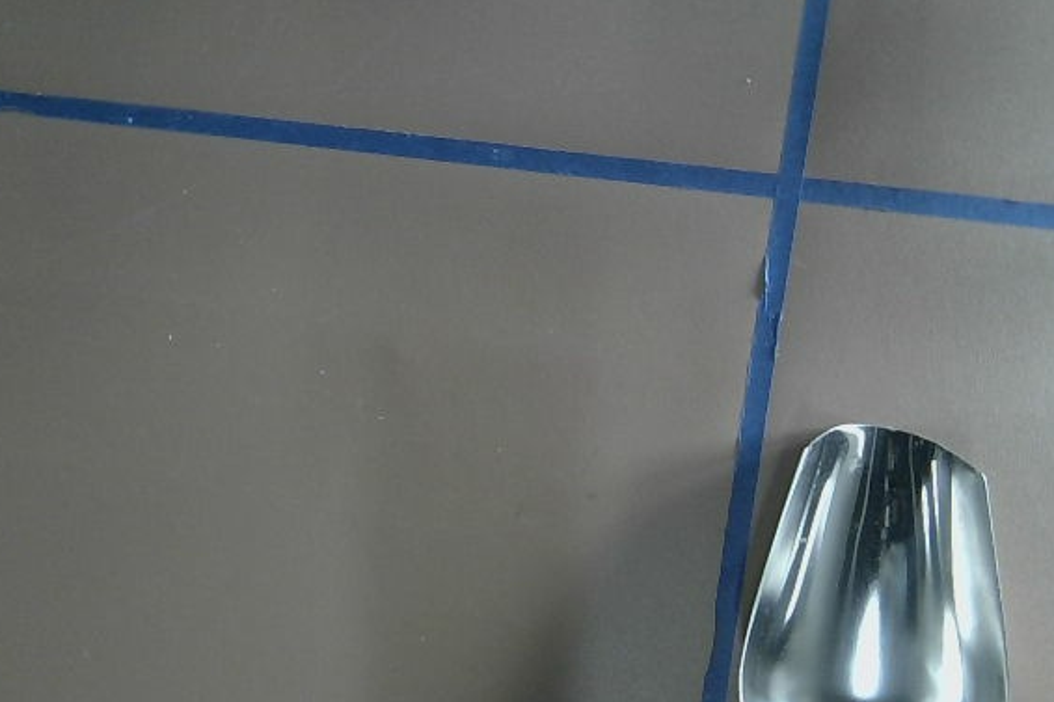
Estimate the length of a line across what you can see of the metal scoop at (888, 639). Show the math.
Actual size ≈ 9.6 cm
Edge pixels: (747, 639), (1002, 639)
Apparent size = 1002 − 747 = 255 px
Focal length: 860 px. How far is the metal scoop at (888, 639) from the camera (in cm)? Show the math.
Distance = focal length × actual size ÷ apparent size = 860 × 9.6 ÷ 255 = 32.4 cm
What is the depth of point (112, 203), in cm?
38.1
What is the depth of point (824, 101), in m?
0.35
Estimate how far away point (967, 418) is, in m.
0.35
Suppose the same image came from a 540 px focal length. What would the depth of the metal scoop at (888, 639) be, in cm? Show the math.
Distance = focal length × actual size ÷ apparent size = 540 × 9.6 ÷ 255 = 20.3 cm
